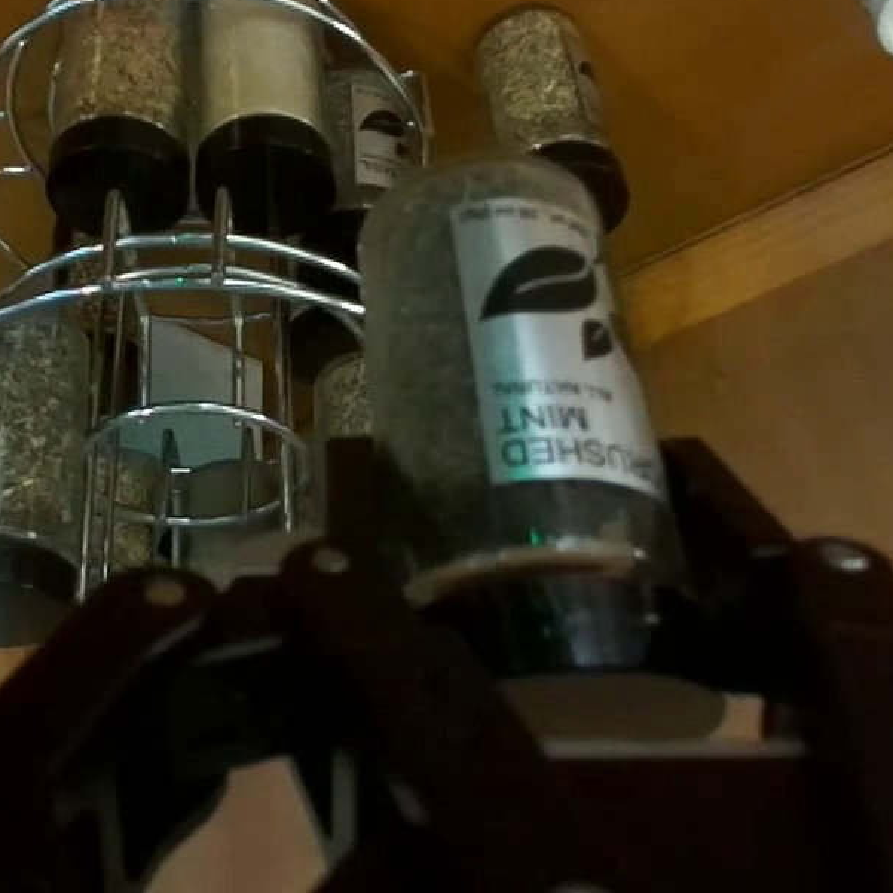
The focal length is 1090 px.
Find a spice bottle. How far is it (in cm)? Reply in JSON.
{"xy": [262, 159], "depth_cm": 32.4}
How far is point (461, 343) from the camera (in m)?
0.16
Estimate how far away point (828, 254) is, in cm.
48.1
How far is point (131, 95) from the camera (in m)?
0.33
